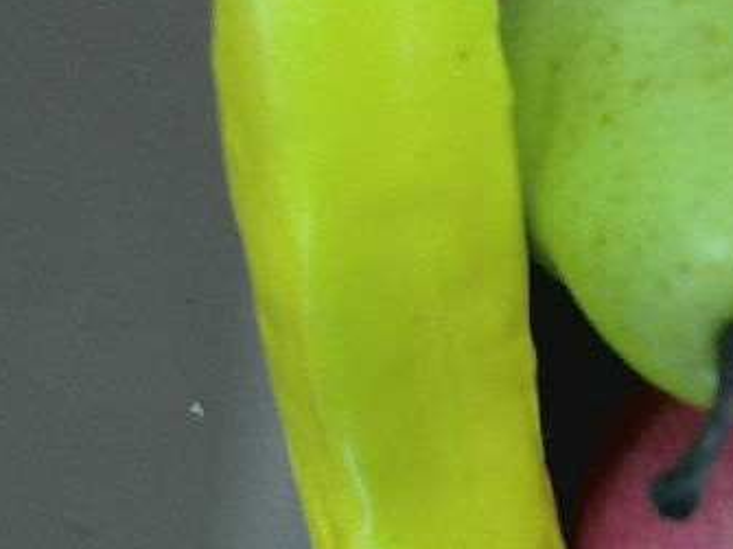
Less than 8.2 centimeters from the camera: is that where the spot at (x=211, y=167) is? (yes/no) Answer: no
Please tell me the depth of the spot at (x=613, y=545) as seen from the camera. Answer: 14.3 centimeters
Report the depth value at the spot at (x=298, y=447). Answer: 13.3 centimeters
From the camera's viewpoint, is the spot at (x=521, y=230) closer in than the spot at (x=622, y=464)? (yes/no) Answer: yes
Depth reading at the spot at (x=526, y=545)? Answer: 13.5 centimeters
